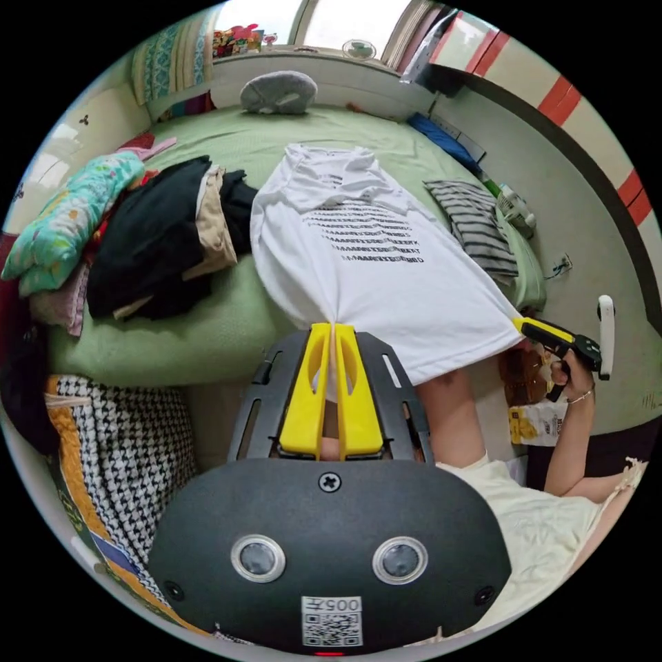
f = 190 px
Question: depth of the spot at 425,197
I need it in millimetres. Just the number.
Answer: 514

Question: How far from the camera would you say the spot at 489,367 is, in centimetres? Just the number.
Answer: 104.5

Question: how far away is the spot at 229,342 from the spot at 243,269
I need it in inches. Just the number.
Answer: 5.5

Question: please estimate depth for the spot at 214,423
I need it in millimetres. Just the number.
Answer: 654

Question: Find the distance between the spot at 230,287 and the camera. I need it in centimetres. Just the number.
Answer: 32.5

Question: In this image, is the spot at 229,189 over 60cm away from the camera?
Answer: no

